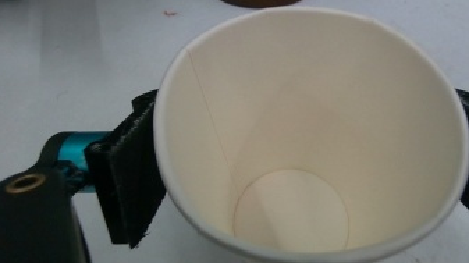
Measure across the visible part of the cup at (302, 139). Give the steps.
Real size ≈ 7.4 cm
Edges: (166, 185), (454, 89)
Apparent size = √((454 − 166)² + (185 − 89)²) = 304 px
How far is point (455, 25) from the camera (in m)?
0.242
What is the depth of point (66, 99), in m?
0.187
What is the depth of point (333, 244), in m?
0.120
